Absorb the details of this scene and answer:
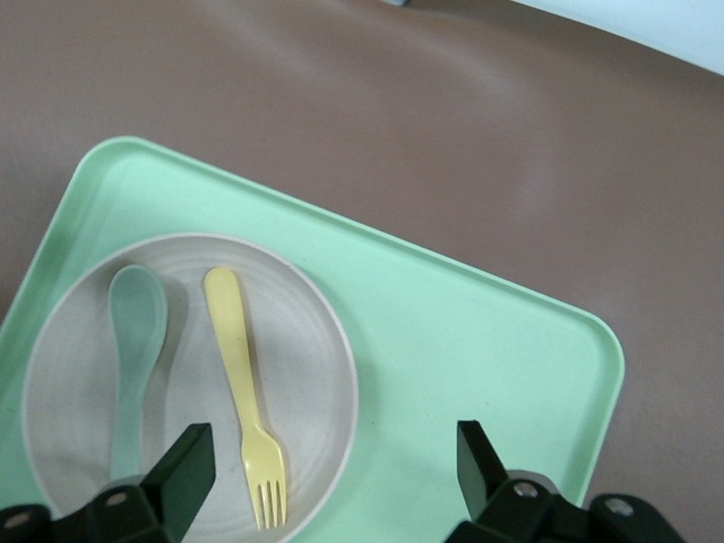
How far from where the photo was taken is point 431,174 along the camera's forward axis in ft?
0.979

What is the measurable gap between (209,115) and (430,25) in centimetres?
16.9

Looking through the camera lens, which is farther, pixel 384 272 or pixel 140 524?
pixel 384 272

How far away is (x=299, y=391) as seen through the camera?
0.279 metres

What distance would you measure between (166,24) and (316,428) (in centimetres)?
30.2

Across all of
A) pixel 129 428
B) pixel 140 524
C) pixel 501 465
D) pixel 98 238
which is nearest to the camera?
pixel 140 524

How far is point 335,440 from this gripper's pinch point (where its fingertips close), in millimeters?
120

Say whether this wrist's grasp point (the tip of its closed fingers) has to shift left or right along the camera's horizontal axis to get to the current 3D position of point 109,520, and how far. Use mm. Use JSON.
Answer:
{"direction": "left", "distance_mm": 47}

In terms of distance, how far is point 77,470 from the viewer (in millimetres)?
260

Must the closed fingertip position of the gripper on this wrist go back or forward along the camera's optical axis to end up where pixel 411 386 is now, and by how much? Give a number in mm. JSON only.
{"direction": "forward", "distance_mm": 118}

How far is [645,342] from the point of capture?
285 mm

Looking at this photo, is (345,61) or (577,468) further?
(345,61)

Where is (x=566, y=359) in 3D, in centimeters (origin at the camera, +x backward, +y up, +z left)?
(-28.2, -5.6, -13.0)

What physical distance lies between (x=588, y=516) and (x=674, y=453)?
0.236 m

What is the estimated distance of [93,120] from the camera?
306 millimetres

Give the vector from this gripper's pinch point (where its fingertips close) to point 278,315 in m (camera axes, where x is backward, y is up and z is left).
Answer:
(-0.117, 0.033, 0.044)

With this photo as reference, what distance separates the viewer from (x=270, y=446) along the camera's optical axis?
26.9 centimetres

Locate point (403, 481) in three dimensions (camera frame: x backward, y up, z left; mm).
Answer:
(-274, -131, -24)

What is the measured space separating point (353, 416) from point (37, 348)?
7.53 inches

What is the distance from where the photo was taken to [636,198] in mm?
295

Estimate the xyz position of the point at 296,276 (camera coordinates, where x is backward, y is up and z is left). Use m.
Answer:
(-0.264, -0.002, 0.041)

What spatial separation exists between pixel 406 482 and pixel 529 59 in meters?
0.299

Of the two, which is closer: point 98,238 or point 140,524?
point 140,524

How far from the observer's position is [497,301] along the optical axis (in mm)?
287

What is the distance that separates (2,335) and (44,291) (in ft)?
0.115

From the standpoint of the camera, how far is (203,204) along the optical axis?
29.6 cm

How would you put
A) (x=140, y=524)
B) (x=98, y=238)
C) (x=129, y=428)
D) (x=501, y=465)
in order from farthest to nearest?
(x=98, y=238) > (x=129, y=428) > (x=501, y=465) > (x=140, y=524)
